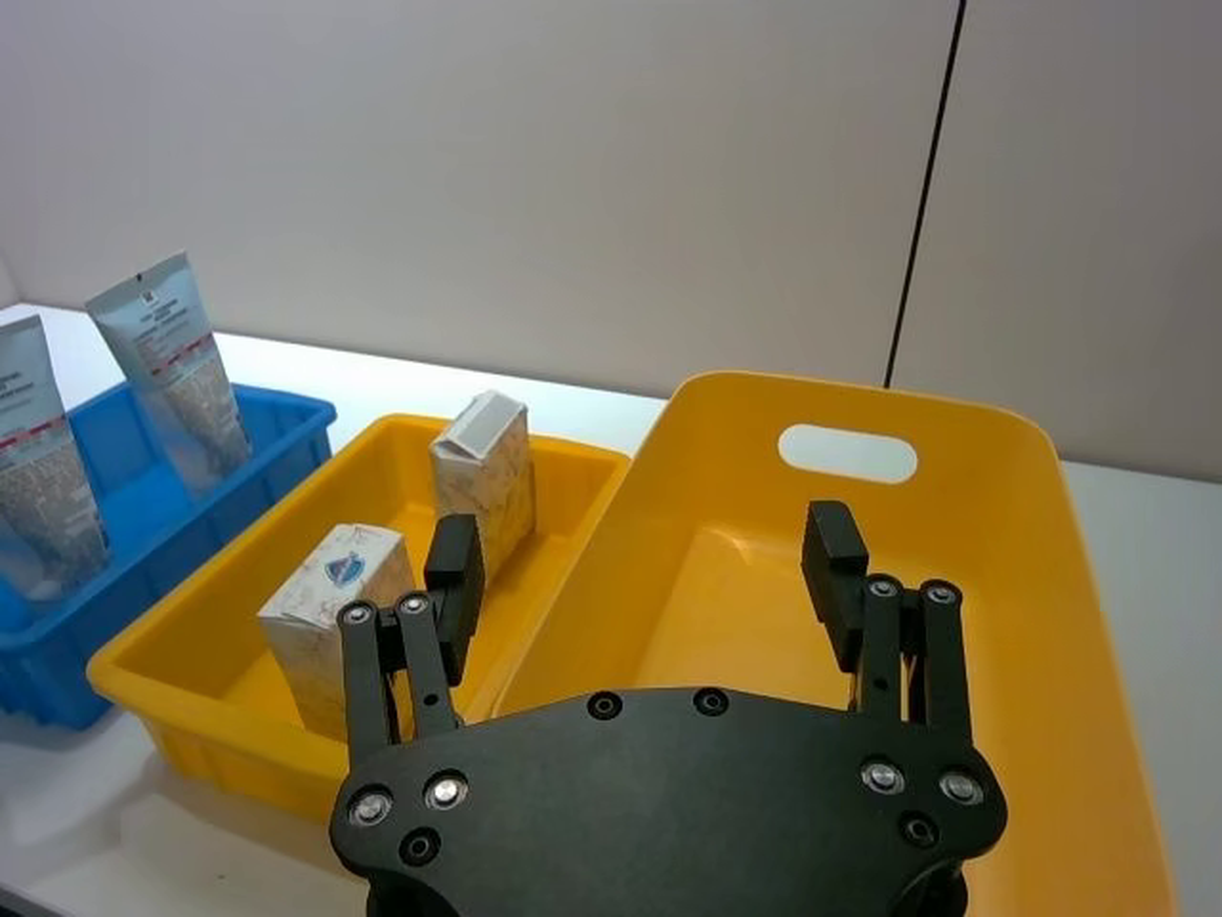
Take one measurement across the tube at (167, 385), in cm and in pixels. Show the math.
True size ≈ 4.9 cm
Edge pixels: (140, 401), (218, 357)
Size in the image = √((218 − 140)² + (401 − 357)²) = 90 px
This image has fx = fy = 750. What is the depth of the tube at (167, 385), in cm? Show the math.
Depth = focal length × true size ÷ size in the image = 750 × 4.9 ÷ 90 = 40.8 cm
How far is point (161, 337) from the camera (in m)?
0.406
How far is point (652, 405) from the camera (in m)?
0.649
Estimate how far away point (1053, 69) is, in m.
0.446
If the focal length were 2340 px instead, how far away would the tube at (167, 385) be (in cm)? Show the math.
Depth = focal length × true size ÷ size in the image = 2340 × 4.9 ÷ 90 = 127.4 cm
